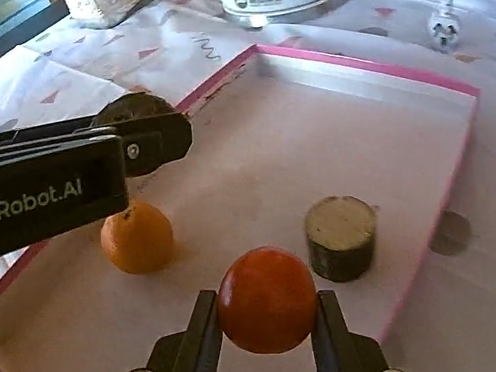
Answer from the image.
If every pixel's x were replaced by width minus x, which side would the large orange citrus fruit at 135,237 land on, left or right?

right

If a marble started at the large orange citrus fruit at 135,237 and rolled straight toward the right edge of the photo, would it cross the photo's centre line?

yes

